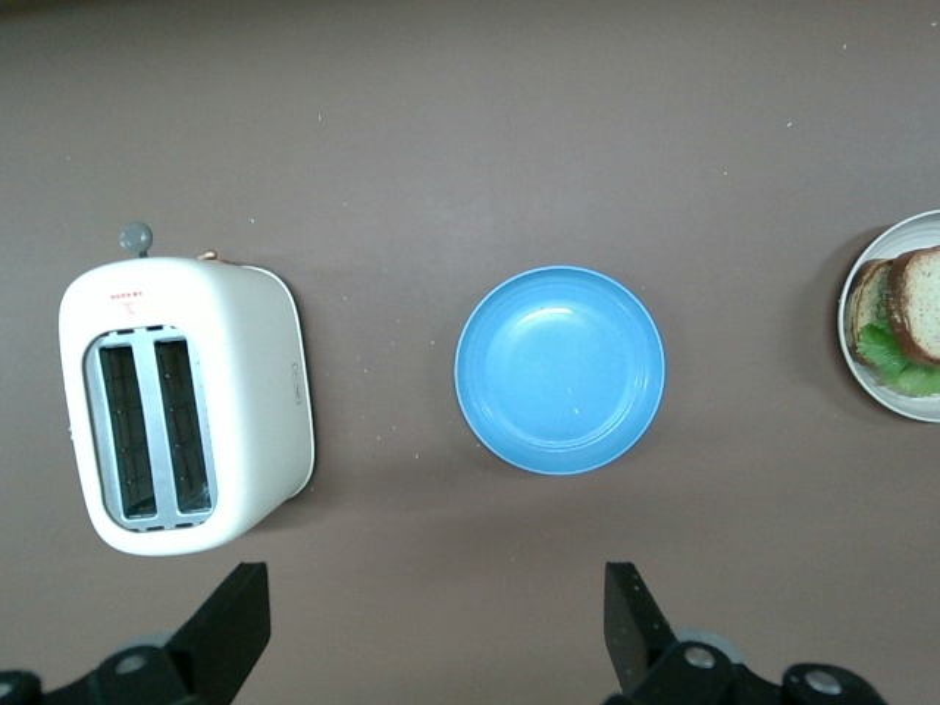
In the real world, how wide is the blue plate seen at (560,367) (cm)? Answer: Around 19.8 cm.
Tell me the distance between the bread slice seen at (915,270) and the toaster seen at (184,363). (in cm) Answer: Around 60.8 cm.
